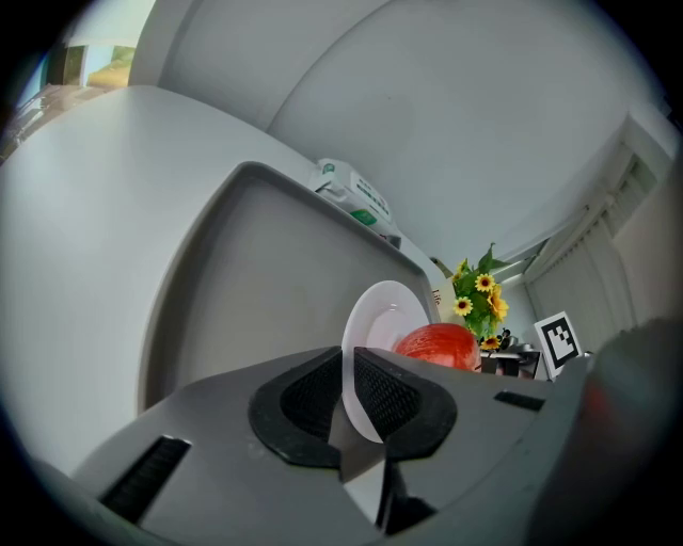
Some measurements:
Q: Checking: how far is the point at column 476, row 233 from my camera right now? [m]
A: Depth: 0.720 m.
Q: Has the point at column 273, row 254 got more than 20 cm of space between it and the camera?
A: no
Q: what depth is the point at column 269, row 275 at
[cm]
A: 11.7 cm.
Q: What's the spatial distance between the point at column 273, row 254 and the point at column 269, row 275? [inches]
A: About 0.8 in, straight-line.
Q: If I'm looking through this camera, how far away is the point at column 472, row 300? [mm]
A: It's 263 mm away.
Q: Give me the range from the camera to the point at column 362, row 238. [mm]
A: The depth is 234 mm.
